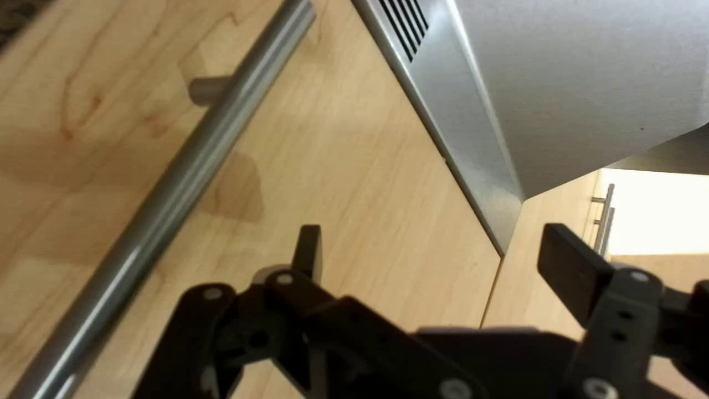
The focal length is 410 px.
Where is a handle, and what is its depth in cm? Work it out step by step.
Position in the image: (167, 194)
Endpoints: (150, 193), (186, 218)
Span in pixels = √((186 - 150)² + (218 - 193)²) = 44 px
True span ≈ 1.1 cm
Distance from the camera = focal length · true span / span in pixels = 410 · 1.1 / 44 = 10.3 cm
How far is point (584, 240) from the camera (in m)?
0.75
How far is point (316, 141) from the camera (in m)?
0.19
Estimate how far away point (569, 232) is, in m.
0.15
